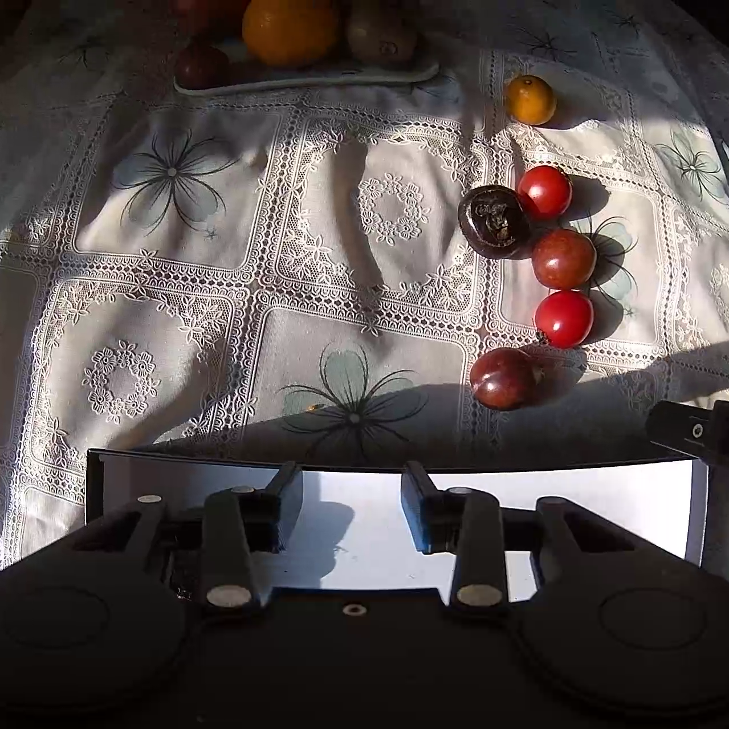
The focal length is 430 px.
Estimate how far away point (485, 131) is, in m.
0.24
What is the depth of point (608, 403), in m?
0.23
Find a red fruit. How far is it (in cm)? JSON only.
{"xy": [501, 377], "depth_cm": 21.2}
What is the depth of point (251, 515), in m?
0.10
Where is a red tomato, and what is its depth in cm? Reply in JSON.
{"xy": [565, 314], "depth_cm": 21.8}
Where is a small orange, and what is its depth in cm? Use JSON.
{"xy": [530, 96], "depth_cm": 22.5}
